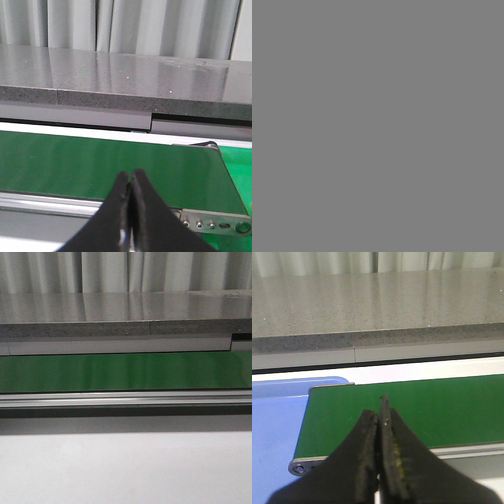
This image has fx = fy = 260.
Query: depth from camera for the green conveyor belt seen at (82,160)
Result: Approximately 0.373 m.
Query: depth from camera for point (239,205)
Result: Approximately 0.302 m.
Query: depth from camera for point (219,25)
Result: Approximately 1.089 m.
